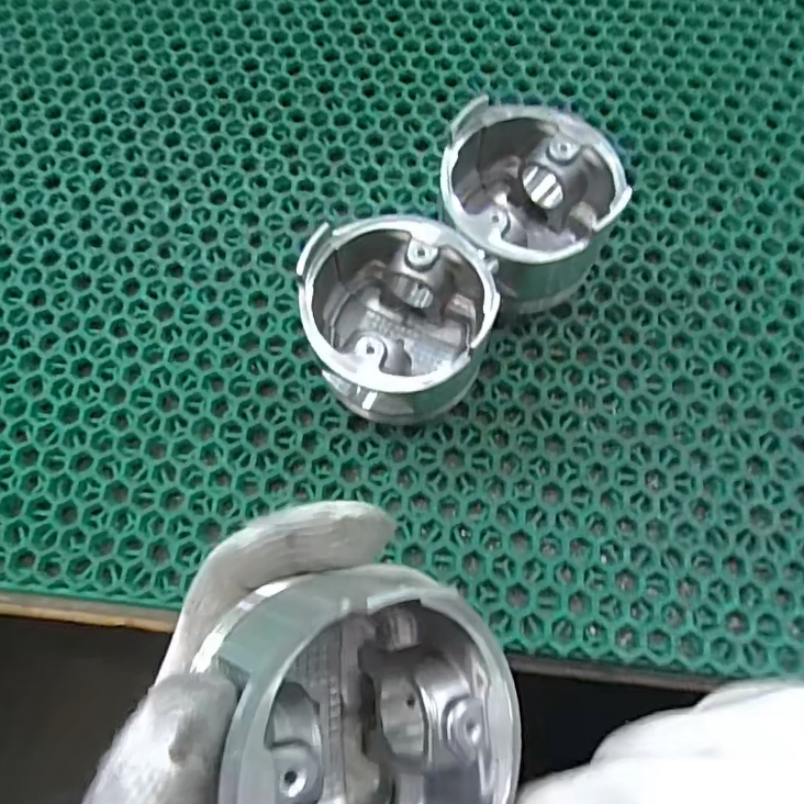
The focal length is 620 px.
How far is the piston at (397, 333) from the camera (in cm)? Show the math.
Edge pixels: (397, 215), (397, 424)
Physical span ~ 8.4 cm
Span in the image = 424 - 215 = 209 px
Depth = focal length * physical span / span in the image = 620 * 8.4 / 209 = 24.9 cm
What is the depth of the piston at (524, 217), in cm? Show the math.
Edge pixels: (534, 105), (534, 313)
Physical span ~ 8.8 cm
Span in the image = 313 - 105 = 208 px
Depth = focal length * physical span / span in the image = 620 * 8.8 / 208 = 26.2 cm
